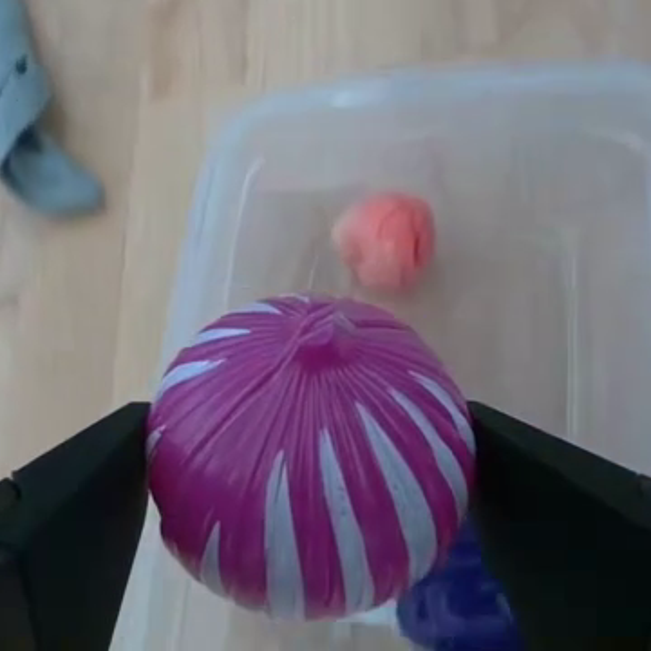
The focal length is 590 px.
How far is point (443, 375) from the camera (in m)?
0.092
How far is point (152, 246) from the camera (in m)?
0.219
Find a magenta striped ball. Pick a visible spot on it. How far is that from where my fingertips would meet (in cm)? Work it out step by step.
Where the fingertips would meet: at (308, 432), depth ~ 11.0 cm
Magenta striped ball: at (311, 442), depth ~ 8.0 cm
Ahead = object depth - fingertip depth = 8.0 - 11.0 = -3.0 cm
Right of the fingertips ~ -0.2 cm
Down from the fingertips ~ -0.4 cm
Total distance = sqrt(ahead**2 + right**2 + down**2) = sqrt((-3.0)**2 + (-0.2)**2 + (-0.4)**2) = 3.0 cm
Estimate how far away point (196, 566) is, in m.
0.088
